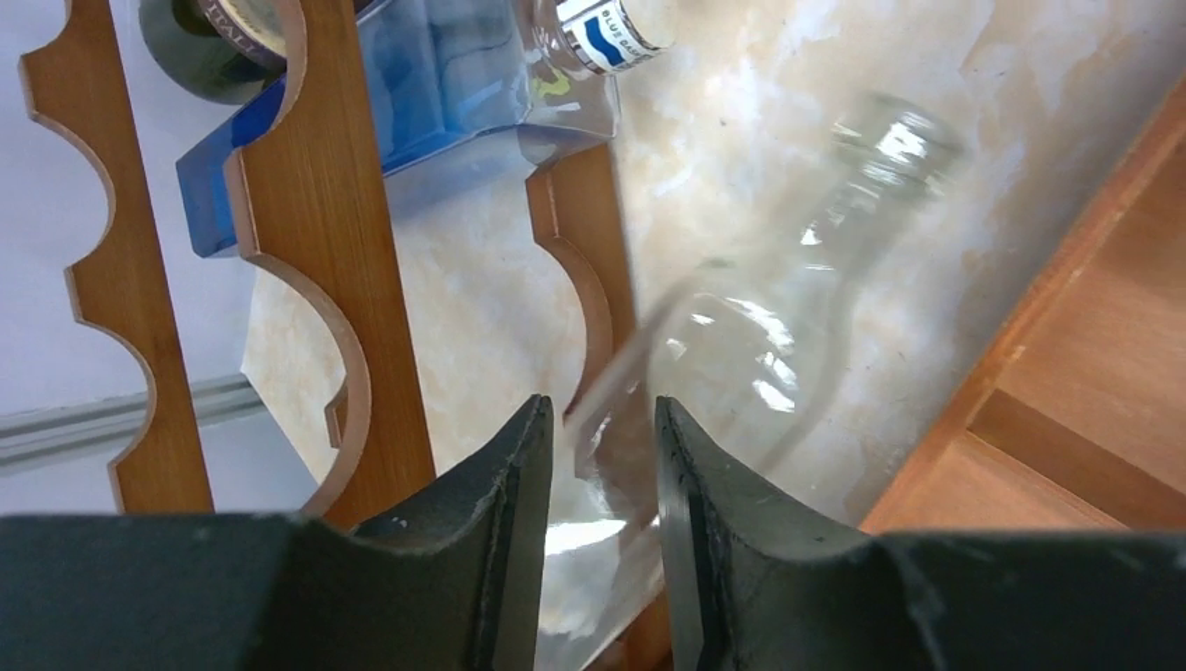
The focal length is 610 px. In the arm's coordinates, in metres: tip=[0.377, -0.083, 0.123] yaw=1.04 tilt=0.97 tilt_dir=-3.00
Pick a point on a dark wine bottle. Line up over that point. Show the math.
Dark wine bottle: at (199, 56)
Going straight down, the gripper lands at: (777, 357)
Gap right in the image ≈ -0.309 m
Gap up in the image ≈ 0.142 m
Image right, in the arm's axes = (cos(yaw), sin(yaw)) = (cos(1.04), sin(1.04)) = (0.506, 0.862)
Image up, in the arm's axes = (-sin(yaw), cos(yaw)) = (-0.862, 0.506)
Move = gap right * image right + gap up * image up = -0.309 * (0.506, 0.862) + 0.142 * (-0.862, 0.506) = (-0.279, -0.195) m
New position = tip + move = (0.377, -0.083) + (-0.279, -0.195) = (0.098, -0.278) m
Length of the move = sqrt((-0.279)^2 + (-0.195)^2) = 0.340 m
Lined up before the move (within 0.02 m)? 0.340 >= 0.02, so no
